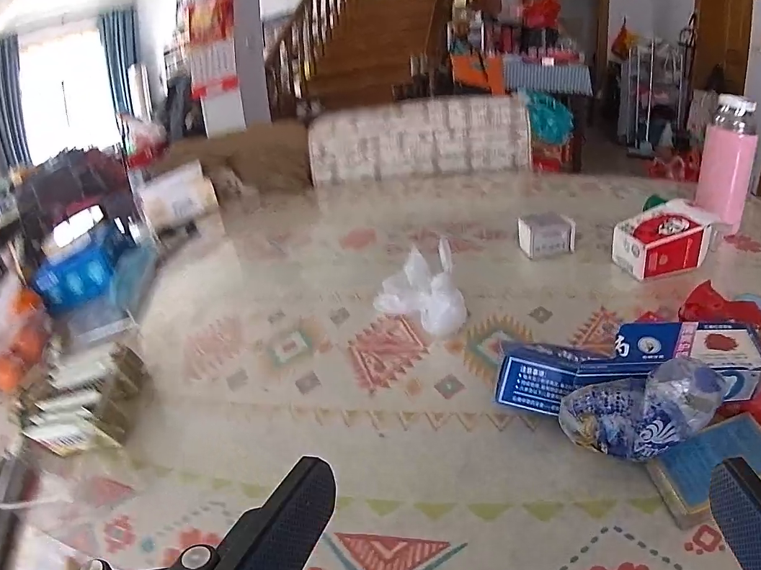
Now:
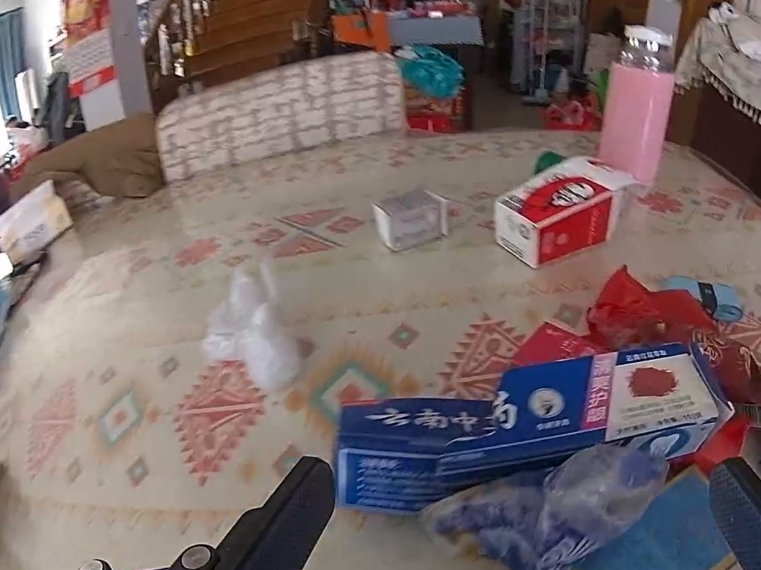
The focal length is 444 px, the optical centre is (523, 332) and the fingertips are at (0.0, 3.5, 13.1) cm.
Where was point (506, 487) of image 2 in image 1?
[621, 385]
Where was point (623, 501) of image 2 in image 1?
[697, 399]
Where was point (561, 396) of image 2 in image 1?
[659, 342]
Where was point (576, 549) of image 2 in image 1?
[663, 432]
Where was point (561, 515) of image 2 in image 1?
[656, 398]
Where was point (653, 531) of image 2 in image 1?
[714, 445]
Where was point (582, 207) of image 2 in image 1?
[680, 236]
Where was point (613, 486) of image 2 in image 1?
[690, 387]
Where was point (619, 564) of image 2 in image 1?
[689, 463]
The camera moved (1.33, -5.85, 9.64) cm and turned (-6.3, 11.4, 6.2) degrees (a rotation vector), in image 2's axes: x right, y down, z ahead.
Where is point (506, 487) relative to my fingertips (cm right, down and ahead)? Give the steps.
In image 1: (621, 385)
Lens distortion: small
Without the rotation = (621, 385) rotated by (6.3, -11.4, -6.2) degrees = (533, 329)
Disparity in y = 329 - 487 = -158 px
Pixels from centre = 329 - 332 = -3 px
Depth = (focal length * move down - pixels from centre * move ahead) / disparity = (444 * (-5.85) - (-3) * 9.64) / (-158) = (-2597.4 - (-28.92)) / (-158) = -2568.48 / (-158) = 16.3 cm
Right of the camera ~ -0.6 cm
Down from the camera ~ 6.0 cm
From the fingertips = (right, down, depth) - fingertips = (-0.6, 6.0, 16.3) - (0.0, 3.5, 13.1) = (-0.6, 2.5, 3.2) cm
Between the fingers? no
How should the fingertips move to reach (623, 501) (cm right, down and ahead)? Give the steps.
In image 1: (697, 399)
Lens distortion: small
Without the rotation = (697, 399) rotated by (6.3, -11.4, -6.2) degrees = (604, 334)
Disparity in y = 334 - 501 = -167 px
Pixels from centre = 334 - 332 = 2 px
Depth = (focal length * move down - pixels from centre * move ahead) / disparity = (444 * (-5.85) - 2 * 9.64) / (-167) = (-2597.4 - 19.28) / (-167) = -2616.68 / (-167) = 15.7 cm
Right of the camera ~ 3.8 cm
Down from the camera ~ 6.5 cm
From the fingertips = (right, down, depth) - fingertips = (3.8, 6.5, 15.7) - (0.0, 3.5, 13.1) = (3.8, 3.0, 2.6) cm
Between the fingers? no
